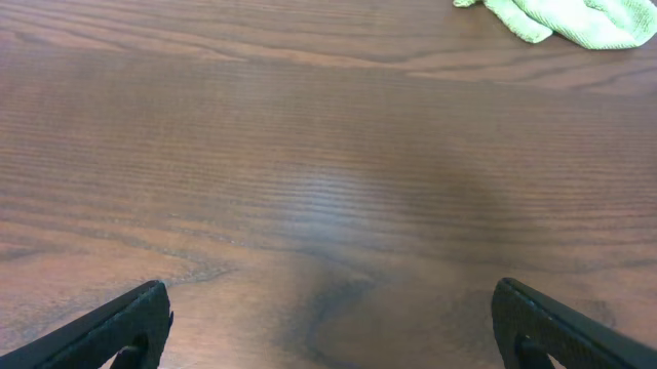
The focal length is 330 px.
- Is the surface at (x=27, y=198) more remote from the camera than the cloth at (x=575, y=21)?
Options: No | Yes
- No
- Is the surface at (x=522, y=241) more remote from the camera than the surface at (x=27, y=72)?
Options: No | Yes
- No
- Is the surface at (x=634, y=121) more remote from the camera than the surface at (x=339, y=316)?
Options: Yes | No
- Yes
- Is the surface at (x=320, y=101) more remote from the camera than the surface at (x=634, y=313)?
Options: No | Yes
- Yes
